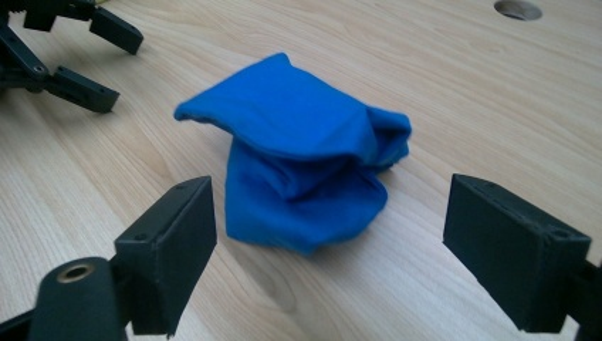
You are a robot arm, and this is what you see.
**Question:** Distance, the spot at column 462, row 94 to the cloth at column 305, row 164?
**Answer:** 17.8 centimeters

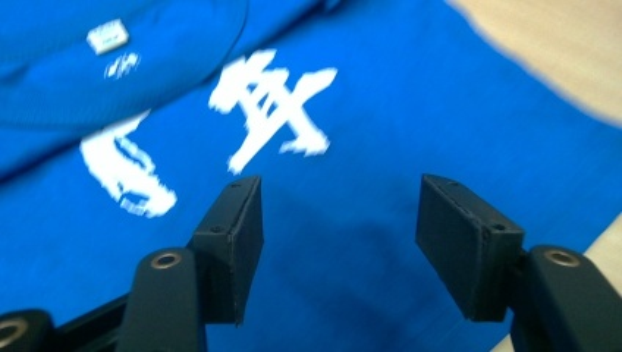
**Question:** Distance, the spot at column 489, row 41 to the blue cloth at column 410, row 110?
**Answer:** 6.3 centimeters

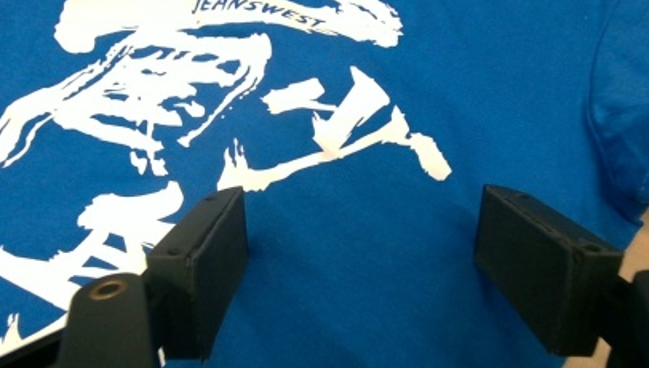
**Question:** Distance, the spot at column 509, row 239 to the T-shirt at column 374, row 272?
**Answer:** 5.3 centimeters

